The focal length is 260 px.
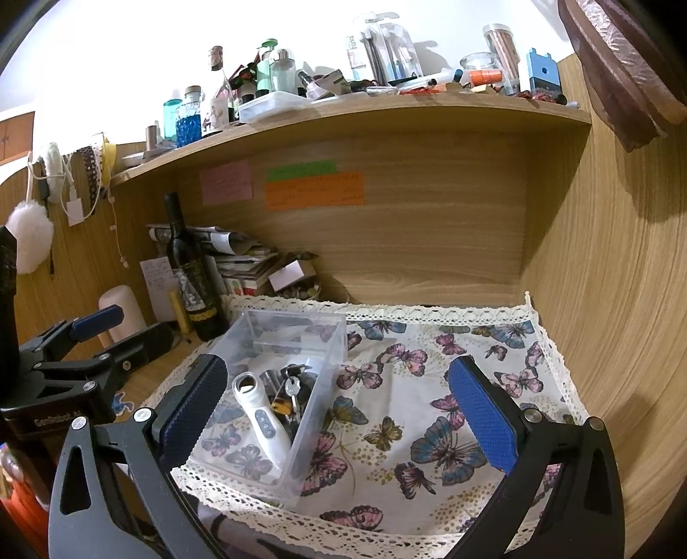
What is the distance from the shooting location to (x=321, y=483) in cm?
21.1

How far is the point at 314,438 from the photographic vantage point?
247 millimetres

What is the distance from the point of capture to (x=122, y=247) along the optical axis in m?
0.406

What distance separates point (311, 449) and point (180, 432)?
205mm

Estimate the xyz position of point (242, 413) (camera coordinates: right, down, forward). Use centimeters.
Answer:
(-12.2, 16.6, 30.1)

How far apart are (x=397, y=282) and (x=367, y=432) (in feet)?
1.051

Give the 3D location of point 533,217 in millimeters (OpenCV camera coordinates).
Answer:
(342, -118, 356)

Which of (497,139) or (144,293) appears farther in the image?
(144,293)

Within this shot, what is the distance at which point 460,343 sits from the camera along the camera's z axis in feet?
1.251

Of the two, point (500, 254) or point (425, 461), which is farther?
point (500, 254)

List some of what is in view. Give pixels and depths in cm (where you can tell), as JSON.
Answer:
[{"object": "box", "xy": [326, 344]}, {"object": "keys", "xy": [292, 387], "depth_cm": 29.5}]

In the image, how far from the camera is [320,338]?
0.391m

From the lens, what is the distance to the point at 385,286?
532 mm

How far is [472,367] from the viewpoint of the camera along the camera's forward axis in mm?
95

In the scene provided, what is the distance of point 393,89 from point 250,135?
0.561 feet

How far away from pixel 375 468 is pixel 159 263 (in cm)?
53.0

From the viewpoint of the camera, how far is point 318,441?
0.860ft

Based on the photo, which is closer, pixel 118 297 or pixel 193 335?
pixel 118 297
